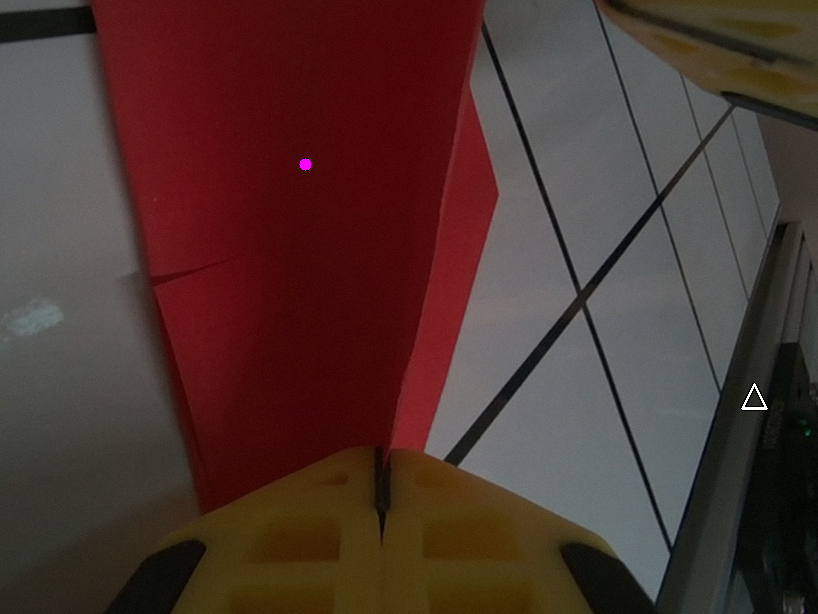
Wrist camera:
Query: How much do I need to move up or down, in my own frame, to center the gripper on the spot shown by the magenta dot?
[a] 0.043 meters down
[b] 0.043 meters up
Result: b
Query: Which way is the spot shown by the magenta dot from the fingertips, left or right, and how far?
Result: 0.014 meters left
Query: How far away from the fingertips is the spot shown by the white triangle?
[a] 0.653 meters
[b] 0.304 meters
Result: b
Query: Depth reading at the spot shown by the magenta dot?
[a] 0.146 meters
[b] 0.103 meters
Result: b
